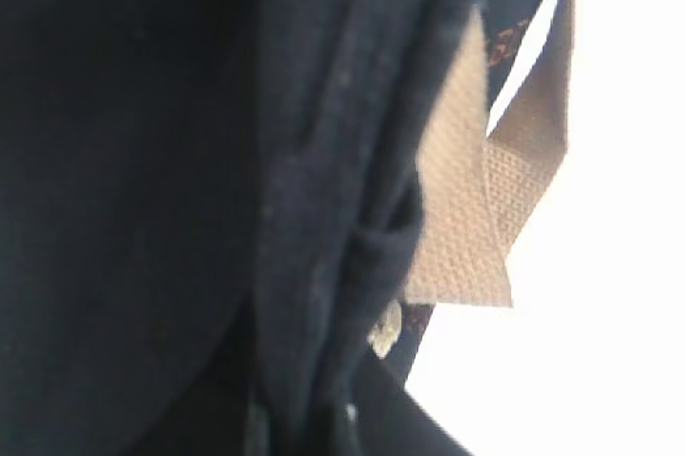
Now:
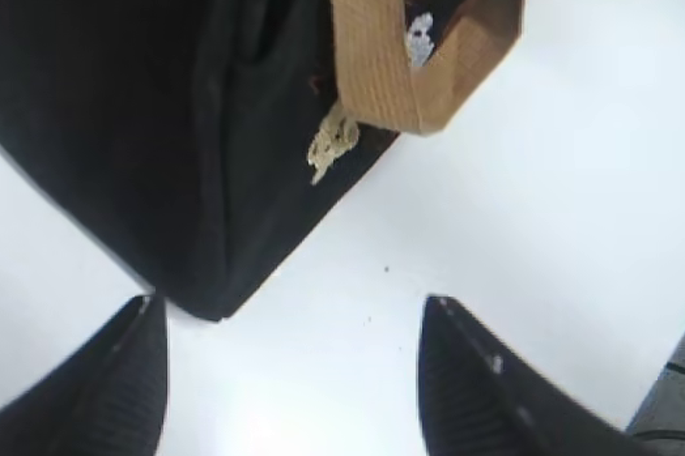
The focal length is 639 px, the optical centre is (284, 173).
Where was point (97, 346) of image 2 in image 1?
on the gripper
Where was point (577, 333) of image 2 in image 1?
out of view
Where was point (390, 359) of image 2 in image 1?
out of view
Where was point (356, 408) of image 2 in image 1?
out of view
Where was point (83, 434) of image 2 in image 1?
on the gripper
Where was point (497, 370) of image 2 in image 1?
on the gripper
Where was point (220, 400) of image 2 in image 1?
out of view
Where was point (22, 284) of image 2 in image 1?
out of view
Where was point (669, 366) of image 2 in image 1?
out of view
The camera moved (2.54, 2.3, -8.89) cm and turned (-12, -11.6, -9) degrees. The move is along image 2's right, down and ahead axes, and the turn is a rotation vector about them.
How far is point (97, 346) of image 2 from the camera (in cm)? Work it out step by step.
In image 1: it moves with the camera, so can't triangulate
Depth ≈ 9.6 cm
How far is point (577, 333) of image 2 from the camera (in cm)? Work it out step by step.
In image 1: out of view, so can't triangulate
Depth ≈ 25.3 cm
